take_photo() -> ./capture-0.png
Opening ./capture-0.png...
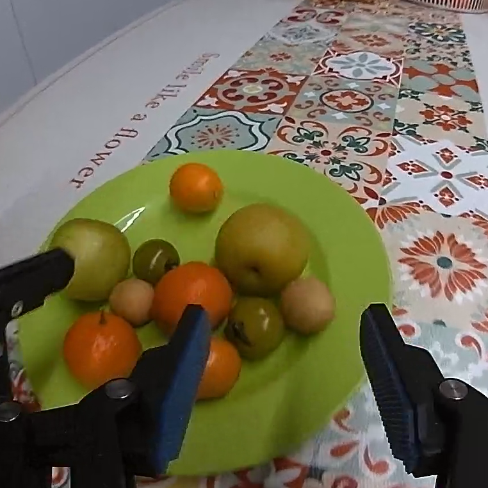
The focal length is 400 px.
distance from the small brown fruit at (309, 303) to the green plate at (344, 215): 7 cm
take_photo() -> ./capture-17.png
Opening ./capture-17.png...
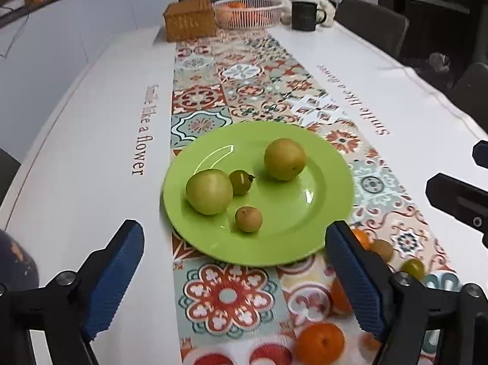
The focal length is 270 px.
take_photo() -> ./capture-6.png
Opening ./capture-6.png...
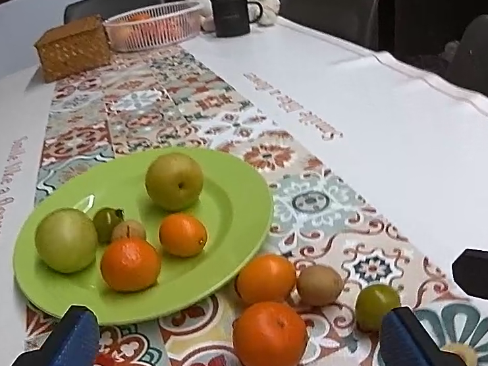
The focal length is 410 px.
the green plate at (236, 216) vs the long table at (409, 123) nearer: the green plate
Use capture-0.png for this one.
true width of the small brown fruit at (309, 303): 3 cm
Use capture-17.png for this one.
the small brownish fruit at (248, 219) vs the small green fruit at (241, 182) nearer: the small brownish fruit
